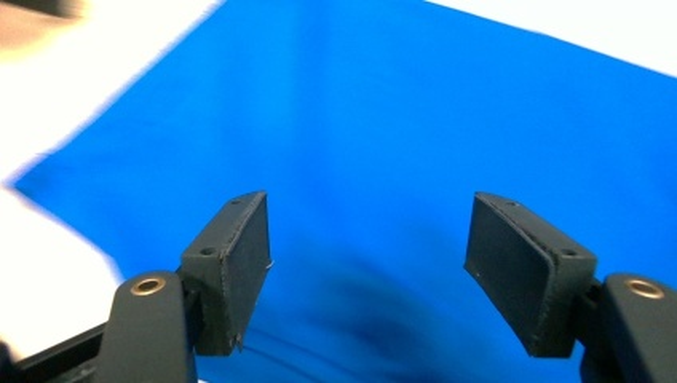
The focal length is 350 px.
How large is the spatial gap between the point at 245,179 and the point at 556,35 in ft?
0.632

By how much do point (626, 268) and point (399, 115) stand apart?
118mm

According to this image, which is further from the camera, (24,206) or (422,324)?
(24,206)

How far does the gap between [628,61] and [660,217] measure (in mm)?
91

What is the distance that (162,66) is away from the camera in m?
0.193

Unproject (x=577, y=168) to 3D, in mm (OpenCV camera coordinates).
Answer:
(112, -11, 160)

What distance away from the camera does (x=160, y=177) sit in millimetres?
163

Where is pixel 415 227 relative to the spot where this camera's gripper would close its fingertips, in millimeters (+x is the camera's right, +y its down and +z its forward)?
(25, 7, 37)

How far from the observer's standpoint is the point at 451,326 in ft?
0.444

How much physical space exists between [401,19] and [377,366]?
0.607 feet

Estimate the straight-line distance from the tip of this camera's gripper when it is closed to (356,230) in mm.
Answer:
37

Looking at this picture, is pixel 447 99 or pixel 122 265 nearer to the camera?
pixel 122 265

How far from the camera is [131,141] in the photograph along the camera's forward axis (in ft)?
0.563

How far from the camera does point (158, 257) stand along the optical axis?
0.148 metres

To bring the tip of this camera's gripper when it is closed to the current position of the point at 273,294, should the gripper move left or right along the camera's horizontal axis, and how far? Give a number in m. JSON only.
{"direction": "left", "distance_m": 0.034}

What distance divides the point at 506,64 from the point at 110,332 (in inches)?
8.09

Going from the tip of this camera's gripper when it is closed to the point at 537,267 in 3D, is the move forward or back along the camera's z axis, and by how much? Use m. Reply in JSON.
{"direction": "back", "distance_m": 0.041}

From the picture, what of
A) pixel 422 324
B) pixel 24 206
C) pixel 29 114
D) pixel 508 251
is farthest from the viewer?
pixel 29 114

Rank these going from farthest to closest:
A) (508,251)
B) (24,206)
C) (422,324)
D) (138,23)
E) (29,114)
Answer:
(138,23) → (29,114) → (24,206) → (422,324) → (508,251)

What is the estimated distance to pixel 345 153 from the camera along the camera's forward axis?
0.544 feet

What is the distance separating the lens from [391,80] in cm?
18.5

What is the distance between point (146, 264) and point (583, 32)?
26.1cm

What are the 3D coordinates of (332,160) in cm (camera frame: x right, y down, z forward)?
(-0.2, -1.5, 16.4)

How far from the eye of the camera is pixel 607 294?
0.062 meters

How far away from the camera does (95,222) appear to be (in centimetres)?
15.5

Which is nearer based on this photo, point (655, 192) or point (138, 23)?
point (655, 192)

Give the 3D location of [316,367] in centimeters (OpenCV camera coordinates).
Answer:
(-0.8, 6.7, 13.2)
